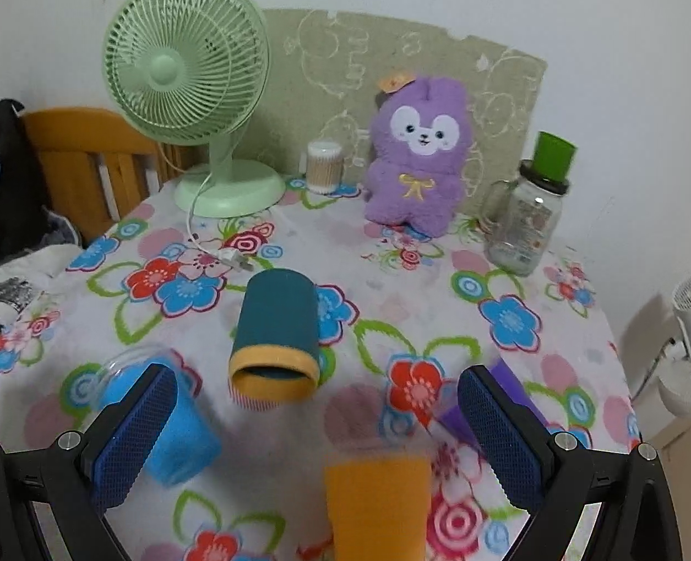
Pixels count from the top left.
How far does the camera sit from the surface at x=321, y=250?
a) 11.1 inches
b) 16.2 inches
b
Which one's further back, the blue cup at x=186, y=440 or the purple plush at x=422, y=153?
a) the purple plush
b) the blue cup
a
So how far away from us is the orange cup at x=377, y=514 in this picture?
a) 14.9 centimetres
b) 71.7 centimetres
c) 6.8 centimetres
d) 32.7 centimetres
a
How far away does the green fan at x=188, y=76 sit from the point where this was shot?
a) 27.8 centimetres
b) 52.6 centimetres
a
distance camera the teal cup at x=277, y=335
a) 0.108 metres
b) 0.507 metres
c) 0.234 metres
c
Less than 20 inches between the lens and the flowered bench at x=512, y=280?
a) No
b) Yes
b
